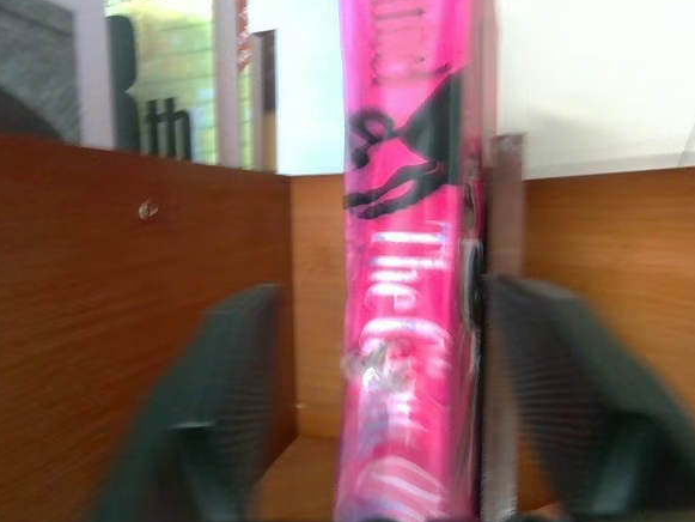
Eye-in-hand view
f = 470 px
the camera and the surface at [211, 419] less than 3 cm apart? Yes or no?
No.

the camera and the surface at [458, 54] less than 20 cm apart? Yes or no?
Yes.

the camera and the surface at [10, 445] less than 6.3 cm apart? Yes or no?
No.

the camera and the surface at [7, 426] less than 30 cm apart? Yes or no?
Yes.

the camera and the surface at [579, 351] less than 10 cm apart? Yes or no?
Yes.

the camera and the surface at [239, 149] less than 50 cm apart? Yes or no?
Yes.

